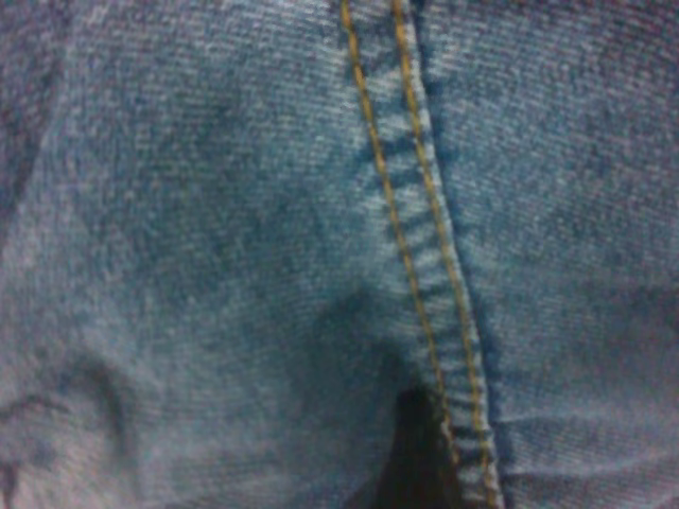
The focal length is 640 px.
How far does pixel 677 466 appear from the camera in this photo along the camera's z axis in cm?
11.0

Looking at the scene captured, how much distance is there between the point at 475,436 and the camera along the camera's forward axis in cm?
10.8

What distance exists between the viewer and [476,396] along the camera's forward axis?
108 millimetres
